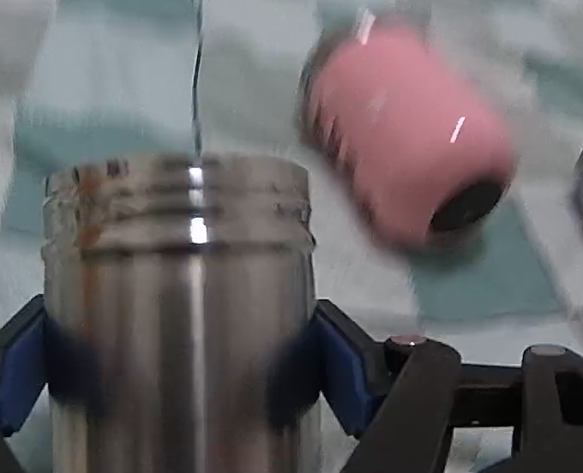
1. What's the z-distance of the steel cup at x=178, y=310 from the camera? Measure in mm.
Estimated at 110 mm.
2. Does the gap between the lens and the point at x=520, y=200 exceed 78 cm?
no
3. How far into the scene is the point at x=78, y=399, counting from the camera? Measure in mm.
113 mm.
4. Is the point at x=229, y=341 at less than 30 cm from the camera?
yes
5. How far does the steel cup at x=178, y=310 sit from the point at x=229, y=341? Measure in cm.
They're about 1 cm apart.
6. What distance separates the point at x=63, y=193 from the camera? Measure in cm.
Approximately 12 cm.
